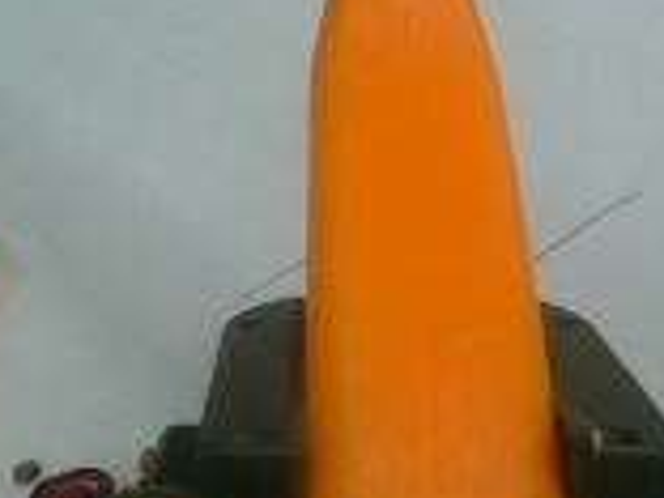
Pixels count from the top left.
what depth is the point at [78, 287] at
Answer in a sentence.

In camera coordinates, the point at [78, 287] has a depth of 0.22 m.

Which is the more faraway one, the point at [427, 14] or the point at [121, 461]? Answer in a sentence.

Seen from the camera, of the point at [427, 14] and the point at [121, 461] the further one is the point at [121, 461].

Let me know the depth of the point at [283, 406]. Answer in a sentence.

Judging by eye, the point at [283, 406] is 0.08 m from the camera.

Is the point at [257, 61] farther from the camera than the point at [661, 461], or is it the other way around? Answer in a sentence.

Between the point at [257, 61] and the point at [661, 461], the greater distance from the camera belongs to the point at [257, 61].

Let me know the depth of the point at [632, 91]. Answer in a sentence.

The point at [632, 91] lies at roughly 0.26 m from the camera.

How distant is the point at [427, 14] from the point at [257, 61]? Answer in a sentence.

As the crow flies, the point at [257, 61] to the point at [427, 14] is 0.15 m.

